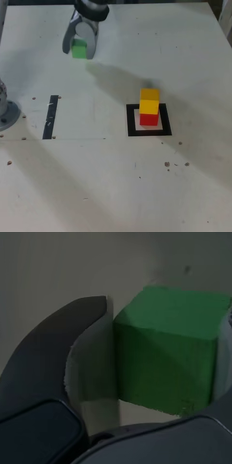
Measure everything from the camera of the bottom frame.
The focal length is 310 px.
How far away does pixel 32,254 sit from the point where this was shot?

Roughly 7.5 in

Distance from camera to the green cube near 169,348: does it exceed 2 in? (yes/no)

Yes

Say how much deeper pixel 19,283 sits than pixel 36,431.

Roughly 5.5 in

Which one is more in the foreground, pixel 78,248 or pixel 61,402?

Pixel 61,402

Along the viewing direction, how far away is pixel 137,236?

Roughly 6.0 in

